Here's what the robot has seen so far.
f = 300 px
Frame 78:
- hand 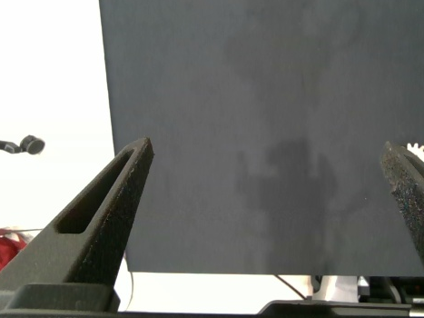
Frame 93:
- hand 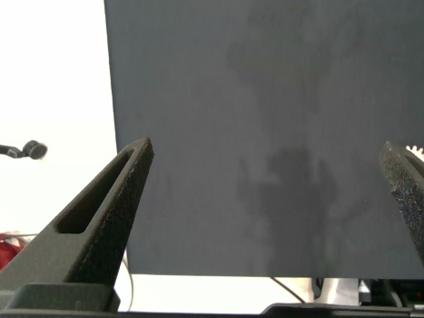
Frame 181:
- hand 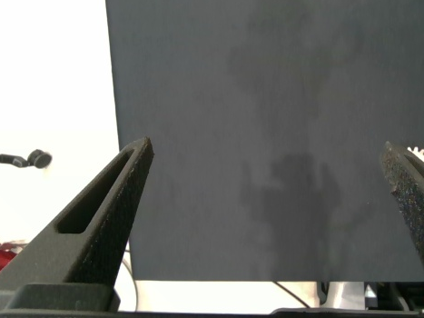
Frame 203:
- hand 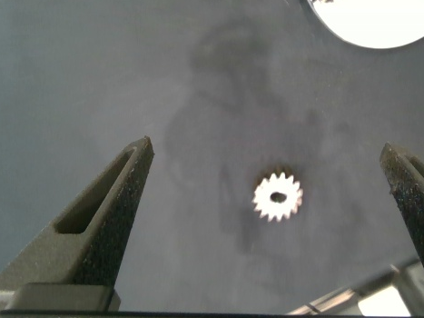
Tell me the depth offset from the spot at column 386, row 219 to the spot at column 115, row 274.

Approx. -18.2 centimeters

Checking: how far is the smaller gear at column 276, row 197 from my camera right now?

Approx. 25.1 centimeters

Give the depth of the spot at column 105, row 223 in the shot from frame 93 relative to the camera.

Approx. 8.4 centimeters

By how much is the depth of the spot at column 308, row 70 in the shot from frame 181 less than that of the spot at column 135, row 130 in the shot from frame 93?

7.0 centimeters

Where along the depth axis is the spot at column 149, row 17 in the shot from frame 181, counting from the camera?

Approx. 44.5 centimeters

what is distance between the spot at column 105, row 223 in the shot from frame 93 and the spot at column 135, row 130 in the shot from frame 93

Approx. 38.6 centimeters

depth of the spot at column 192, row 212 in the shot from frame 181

Approx. 44.3 centimeters

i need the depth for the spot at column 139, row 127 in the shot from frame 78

Approx. 44.7 centimeters

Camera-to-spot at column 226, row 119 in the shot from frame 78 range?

Approx. 41.2 centimeters

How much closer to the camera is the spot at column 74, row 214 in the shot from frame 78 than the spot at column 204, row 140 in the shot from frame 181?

34.6 centimeters

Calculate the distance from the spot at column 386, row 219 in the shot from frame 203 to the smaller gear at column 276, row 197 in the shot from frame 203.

Approx. 12.3 centimeters

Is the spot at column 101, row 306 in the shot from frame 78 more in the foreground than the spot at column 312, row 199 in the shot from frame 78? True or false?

True

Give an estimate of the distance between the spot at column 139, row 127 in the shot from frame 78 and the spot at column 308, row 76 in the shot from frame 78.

Approx. 25.2 centimeters

